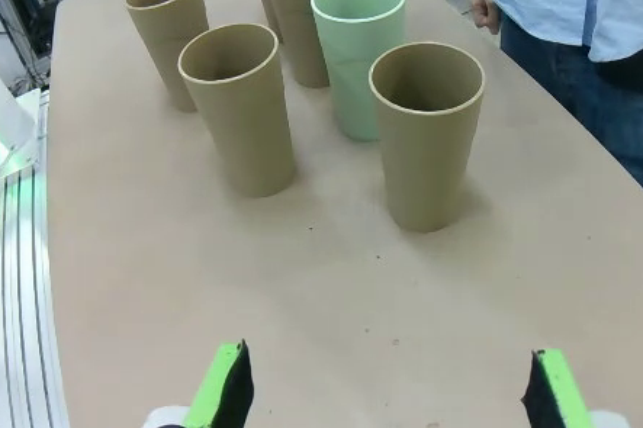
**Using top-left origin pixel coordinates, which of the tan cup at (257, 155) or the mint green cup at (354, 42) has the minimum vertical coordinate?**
The mint green cup.

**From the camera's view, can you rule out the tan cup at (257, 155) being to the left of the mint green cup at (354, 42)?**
No.

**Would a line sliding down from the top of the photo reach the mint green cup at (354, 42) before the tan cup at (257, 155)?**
Yes.

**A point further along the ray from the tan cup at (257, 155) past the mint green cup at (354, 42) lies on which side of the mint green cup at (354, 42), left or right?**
Right.

